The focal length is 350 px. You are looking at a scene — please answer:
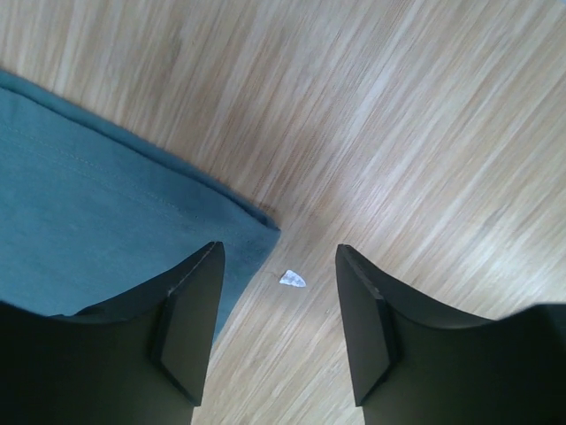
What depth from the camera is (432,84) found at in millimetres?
142

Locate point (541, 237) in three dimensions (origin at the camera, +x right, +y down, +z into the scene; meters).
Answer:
(0.130, 0.013, 0.174)

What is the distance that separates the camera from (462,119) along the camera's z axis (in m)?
0.149

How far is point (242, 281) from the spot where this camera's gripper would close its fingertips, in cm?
3.6

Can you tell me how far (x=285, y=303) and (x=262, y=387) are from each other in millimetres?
66

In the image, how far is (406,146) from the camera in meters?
0.153

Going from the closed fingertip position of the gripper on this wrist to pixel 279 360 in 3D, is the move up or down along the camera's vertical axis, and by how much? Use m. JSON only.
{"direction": "down", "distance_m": 0.070}

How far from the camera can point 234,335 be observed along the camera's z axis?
0.641 ft

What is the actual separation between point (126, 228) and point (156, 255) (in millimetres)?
19

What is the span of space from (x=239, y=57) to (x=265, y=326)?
0.137m

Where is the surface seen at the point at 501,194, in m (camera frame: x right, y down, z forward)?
(0.104, -0.008, 0.163)

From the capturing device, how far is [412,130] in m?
0.150

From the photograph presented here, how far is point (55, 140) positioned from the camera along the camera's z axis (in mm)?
147

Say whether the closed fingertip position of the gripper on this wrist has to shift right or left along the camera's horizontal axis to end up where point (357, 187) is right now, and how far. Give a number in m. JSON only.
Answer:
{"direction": "right", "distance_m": 0.037}

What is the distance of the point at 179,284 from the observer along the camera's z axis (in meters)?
0.096

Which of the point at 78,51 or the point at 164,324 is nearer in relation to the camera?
the point at 164,324

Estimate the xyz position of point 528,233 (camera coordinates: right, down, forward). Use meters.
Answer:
(0.123, 0.011, 0.172)

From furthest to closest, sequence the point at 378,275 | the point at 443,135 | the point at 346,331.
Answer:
the point at 443,135, the point at 346,331, the point at 378,275

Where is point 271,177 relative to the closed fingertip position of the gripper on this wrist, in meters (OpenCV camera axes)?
(-0.003, -0.034, 0.008)

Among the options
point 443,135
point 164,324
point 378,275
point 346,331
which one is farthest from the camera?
point 443,135

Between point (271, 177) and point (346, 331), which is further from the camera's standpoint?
point (271, 177)

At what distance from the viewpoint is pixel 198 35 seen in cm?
13.3

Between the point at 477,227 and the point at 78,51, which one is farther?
the point at 477,227

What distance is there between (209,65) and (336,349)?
0.540 ft

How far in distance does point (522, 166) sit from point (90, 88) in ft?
0.628

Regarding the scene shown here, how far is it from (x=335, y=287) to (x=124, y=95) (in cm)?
13.5

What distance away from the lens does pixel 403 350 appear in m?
0.068
